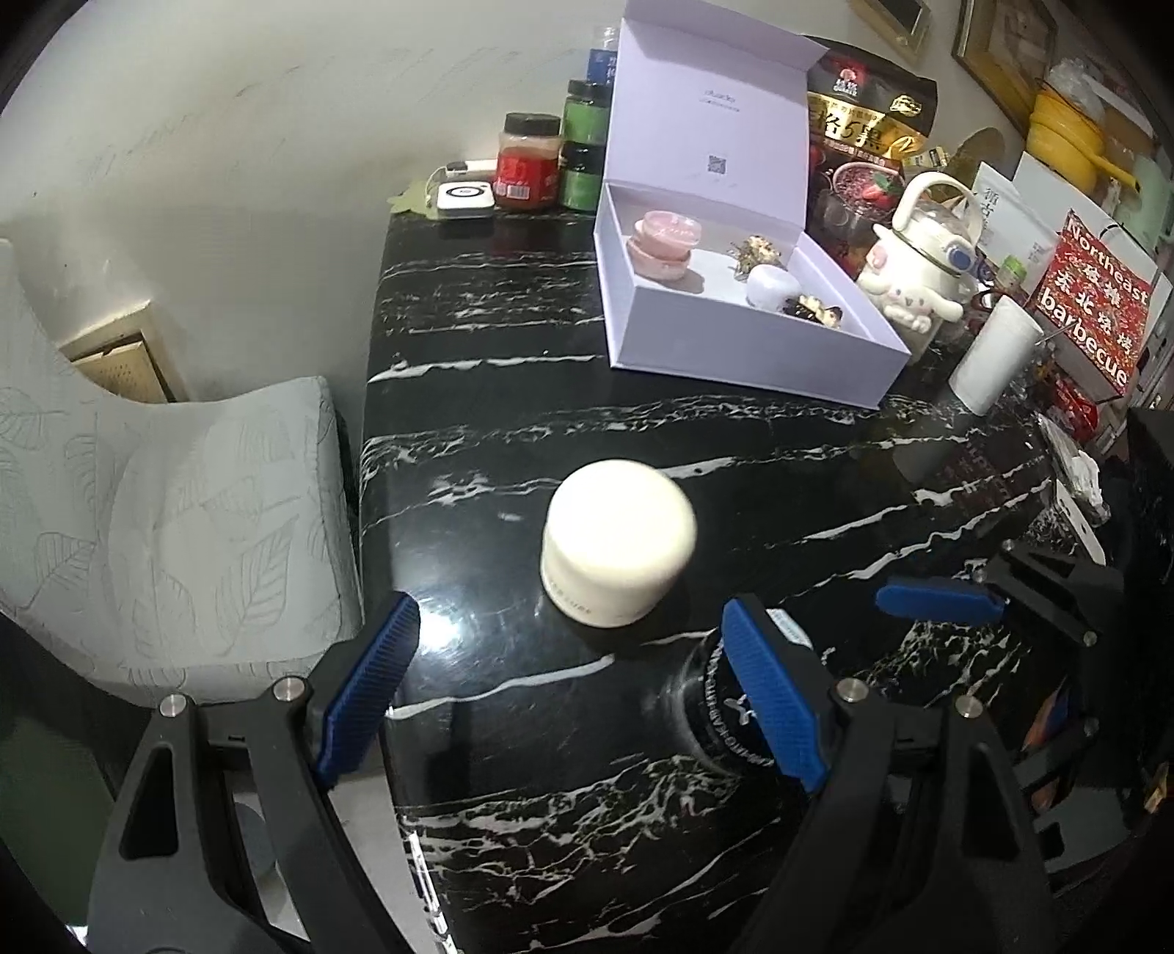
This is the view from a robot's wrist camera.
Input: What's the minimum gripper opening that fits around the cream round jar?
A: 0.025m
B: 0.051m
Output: B
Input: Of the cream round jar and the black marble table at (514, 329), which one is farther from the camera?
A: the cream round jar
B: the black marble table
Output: B
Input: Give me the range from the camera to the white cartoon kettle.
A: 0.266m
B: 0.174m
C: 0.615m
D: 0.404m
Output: A
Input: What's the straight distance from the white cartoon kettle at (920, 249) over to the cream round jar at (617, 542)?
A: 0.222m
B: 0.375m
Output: B
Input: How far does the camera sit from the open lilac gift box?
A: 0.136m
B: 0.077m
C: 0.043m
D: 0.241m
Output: D
